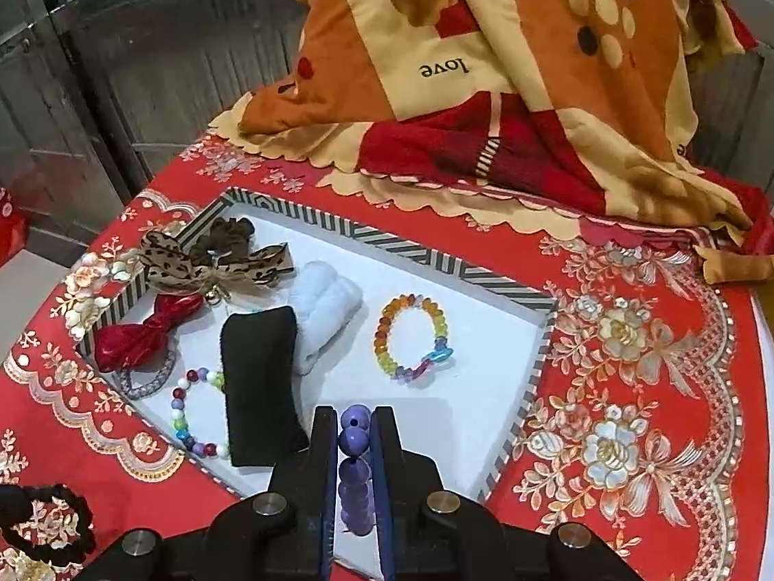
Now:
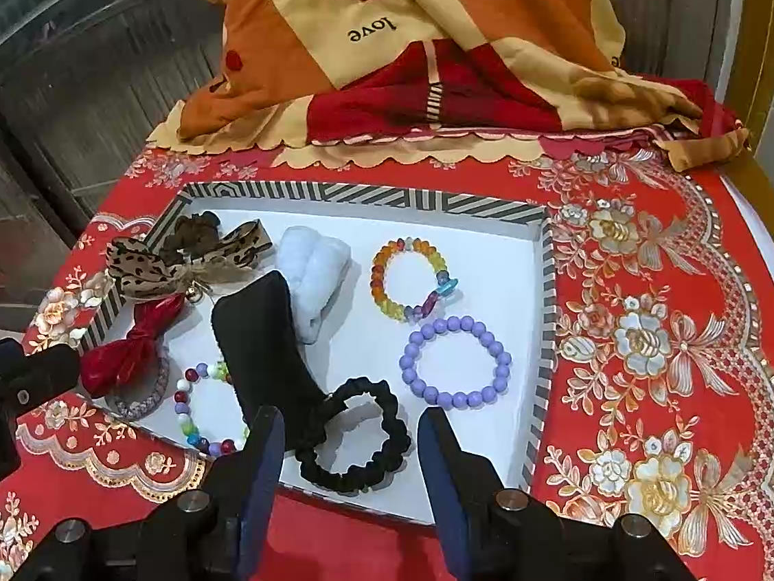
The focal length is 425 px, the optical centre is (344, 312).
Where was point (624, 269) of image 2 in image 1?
[618, 376]
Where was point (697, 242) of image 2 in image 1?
[703, 363]
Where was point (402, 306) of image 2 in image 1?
[396, 364]
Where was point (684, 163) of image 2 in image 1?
[716, 276]
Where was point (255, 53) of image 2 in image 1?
[327, 64]
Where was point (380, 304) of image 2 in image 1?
[378, 356]
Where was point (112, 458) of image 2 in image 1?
[106, 426]
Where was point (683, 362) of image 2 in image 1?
[645, 482]
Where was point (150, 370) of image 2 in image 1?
[157, 359]
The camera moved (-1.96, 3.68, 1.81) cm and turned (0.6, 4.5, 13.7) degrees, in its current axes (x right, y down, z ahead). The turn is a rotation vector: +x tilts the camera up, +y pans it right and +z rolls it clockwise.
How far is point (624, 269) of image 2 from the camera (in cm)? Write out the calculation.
Match in image 1: (618, 376)
Lens distortion: too large to triangulate
Depth by eye ≈ 27.7 cm
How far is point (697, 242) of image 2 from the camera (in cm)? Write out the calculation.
Match in image 1: (703, 363)
Lens distortion: too large to triangulate
Depth by eye ≈ 27.4 cm
